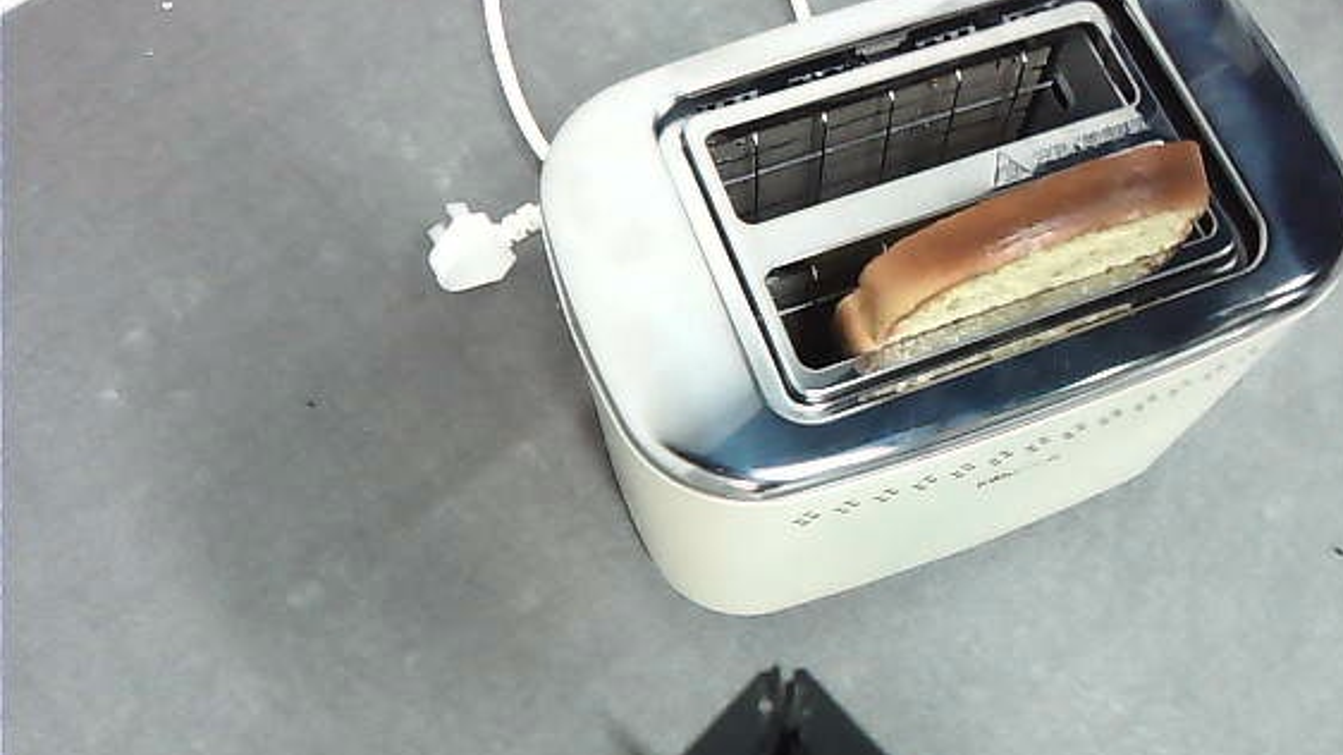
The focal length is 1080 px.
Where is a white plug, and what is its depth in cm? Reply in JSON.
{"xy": [469, 256], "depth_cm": 51.7}
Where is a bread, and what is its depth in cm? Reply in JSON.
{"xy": [1117, 211], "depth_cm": 29.1}
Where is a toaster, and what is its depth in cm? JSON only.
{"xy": [720, 268], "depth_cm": 32.2}
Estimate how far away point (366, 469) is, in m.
0.496
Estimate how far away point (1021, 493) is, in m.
0.416
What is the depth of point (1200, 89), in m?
0.353
